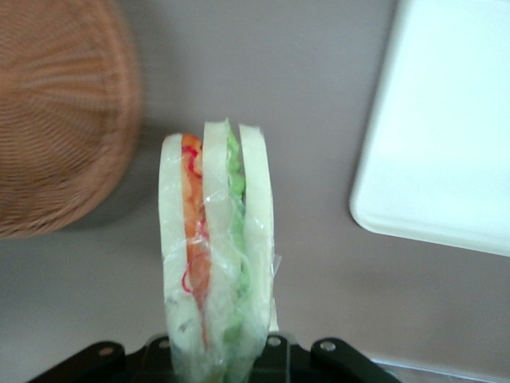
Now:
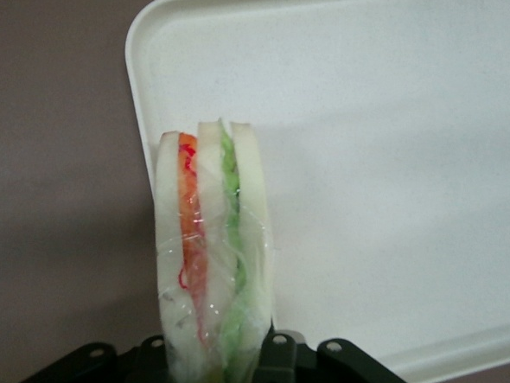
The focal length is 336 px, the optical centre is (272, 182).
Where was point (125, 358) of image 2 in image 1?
on the gripper
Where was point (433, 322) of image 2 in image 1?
[490, 224]
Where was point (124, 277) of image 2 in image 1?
[342, 128]
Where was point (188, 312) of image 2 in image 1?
moved
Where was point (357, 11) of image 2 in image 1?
out of view
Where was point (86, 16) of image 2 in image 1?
out of view
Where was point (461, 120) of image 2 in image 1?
out of view
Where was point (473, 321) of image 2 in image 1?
out of view
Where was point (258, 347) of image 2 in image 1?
on the gripper
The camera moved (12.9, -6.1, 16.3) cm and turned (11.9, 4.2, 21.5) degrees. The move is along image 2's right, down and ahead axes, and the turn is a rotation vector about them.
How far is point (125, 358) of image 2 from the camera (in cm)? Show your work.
In image 1: it moves with the camera, so can't triangulate
Depth by eye ~ 11.0 cm
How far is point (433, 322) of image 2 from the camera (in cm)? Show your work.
In image 1: (490, 224)
Lens distortion: small
Without the rotation = (490, 224) rotated by (-11.9, -4.2, -21.5) degrees = (474, 214)
Parallax in y = 214 - 322 = -108 px
Pixels from centre = 214 - 182 = 32 px
Depth = (focal length * move down - pixels from centre * move ahead) / parallax = (336 * (-6.1) - 32 * 16.3) / (-108) = (-2049.6 - 521.6) / (-108) = -2571.2 / (-108) = 23.8 cm
